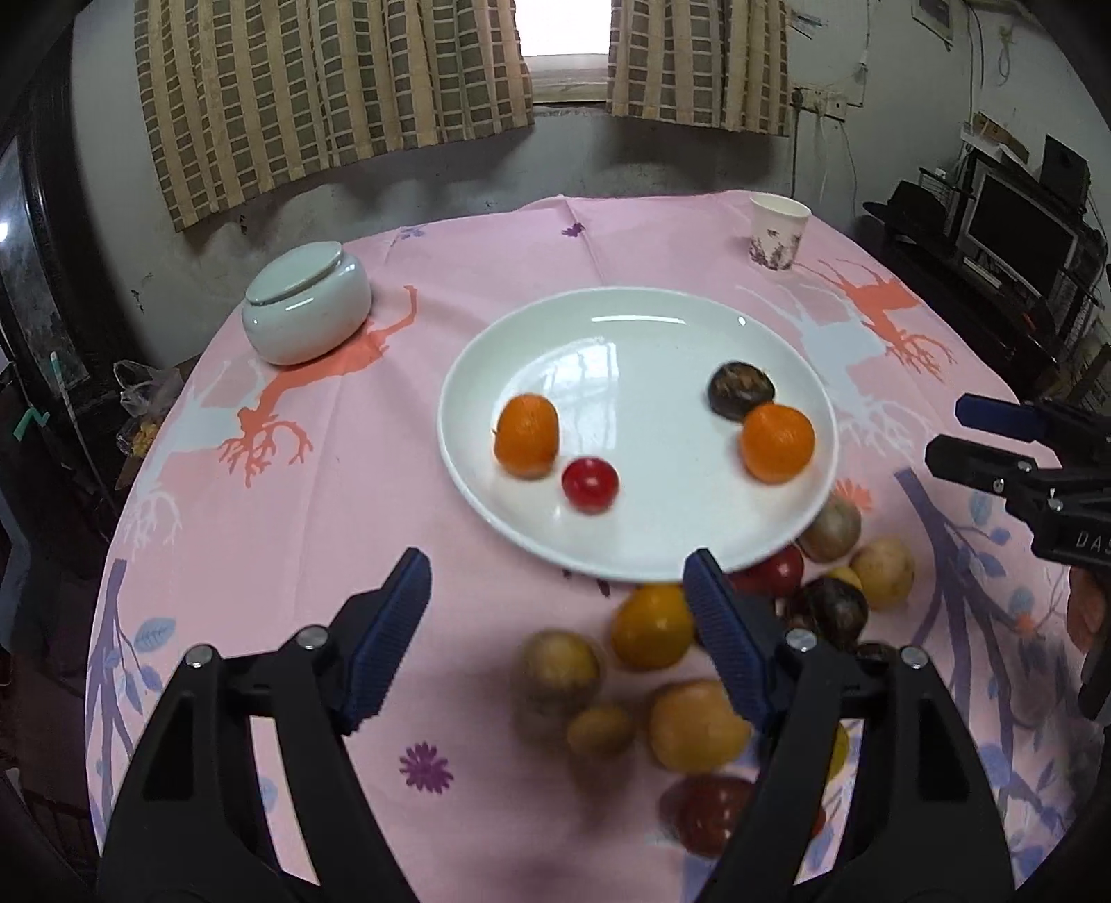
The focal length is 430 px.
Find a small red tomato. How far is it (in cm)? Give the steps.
Position in the image: (591, 481)
Opposite edges: (563, 471), (614, 497)
Size in pixels = √((614 − 563)² + (497 − 471)²) = 57 px
True size ≈ 3.0 cm
Distance from the camera = focal length × true size ÷ size in pixels = 430 × 3.0 ÷ 57 = 22.6 cm
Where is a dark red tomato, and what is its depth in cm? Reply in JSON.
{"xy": [777, 575], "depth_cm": 18.4}
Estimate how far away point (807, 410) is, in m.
0.252
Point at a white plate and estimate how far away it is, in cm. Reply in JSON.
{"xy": [626, 362], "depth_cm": 31.5}
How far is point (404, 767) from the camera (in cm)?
14.9
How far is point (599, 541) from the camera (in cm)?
21.7
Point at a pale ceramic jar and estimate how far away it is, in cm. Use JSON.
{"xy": [310, 299], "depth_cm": 31.8}
